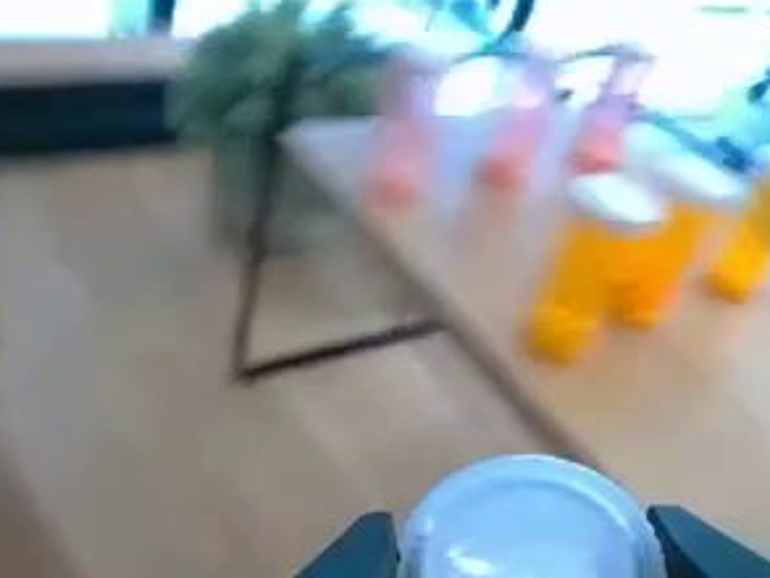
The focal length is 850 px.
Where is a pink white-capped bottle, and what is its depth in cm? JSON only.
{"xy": [403, 153], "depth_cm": 34.0}
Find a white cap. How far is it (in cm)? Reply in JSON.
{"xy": [605, 193], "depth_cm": 26.3}
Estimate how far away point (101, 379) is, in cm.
43.0
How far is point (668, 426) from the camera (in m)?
0.289
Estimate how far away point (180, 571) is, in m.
0.365
